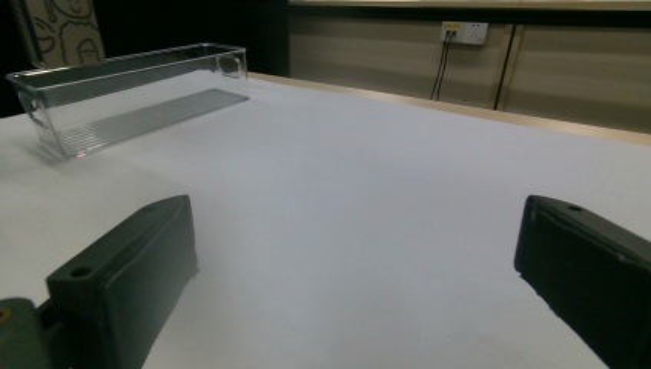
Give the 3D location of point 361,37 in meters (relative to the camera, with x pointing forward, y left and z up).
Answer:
(1.562, -0.172, 0.687)

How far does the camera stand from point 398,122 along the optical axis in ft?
1.359

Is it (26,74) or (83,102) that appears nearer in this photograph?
(83,102)

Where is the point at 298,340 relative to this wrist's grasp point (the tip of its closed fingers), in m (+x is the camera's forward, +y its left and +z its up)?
(0.053, 0.022, -0.071)

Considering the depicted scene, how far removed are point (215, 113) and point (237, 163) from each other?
6.54 inches

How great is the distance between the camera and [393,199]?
26.9cm

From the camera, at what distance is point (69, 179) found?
31.2cm

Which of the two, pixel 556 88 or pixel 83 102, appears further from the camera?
pixel 556 88

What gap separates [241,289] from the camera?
0.637ft

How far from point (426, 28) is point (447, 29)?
9.2 centimetres

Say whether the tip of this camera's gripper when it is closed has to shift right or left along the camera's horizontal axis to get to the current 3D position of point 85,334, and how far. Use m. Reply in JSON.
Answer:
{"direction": "left", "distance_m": 0.050}

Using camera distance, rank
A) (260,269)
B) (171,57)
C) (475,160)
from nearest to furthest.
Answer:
(260,269), (475,160), (171,57)

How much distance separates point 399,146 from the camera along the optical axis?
0.351m

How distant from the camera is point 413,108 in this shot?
45.4cm

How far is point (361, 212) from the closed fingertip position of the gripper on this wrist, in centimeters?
14.4

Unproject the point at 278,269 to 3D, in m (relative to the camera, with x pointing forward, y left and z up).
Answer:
(0.207, 0.029, -0.053)

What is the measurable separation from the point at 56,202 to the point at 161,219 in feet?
0.911

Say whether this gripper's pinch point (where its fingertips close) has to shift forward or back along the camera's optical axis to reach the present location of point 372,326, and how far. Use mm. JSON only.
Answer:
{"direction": "forward", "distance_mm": 58}

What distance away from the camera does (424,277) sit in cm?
19.8

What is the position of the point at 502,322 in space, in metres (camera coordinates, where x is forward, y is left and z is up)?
(0.171, -0.092, -0.071)

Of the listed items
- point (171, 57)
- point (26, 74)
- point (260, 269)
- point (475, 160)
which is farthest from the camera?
point (171, 57)

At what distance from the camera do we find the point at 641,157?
31.5 centimetres

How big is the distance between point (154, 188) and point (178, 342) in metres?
0.167

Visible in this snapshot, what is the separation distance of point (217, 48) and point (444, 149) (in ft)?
1.202

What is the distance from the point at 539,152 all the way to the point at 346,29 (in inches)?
56.42

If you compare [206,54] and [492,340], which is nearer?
[492,340]

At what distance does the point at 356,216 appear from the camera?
0.251 meters
